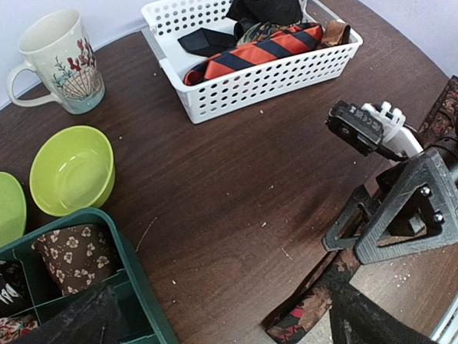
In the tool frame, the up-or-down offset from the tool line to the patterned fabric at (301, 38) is 12.0 cm up.
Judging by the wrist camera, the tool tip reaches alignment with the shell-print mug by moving up.
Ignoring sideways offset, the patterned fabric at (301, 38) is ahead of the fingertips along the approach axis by 32.1 cm.
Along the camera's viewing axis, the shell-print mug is 23.6 cm out.
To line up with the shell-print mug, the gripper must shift left.
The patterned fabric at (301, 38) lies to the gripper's right.
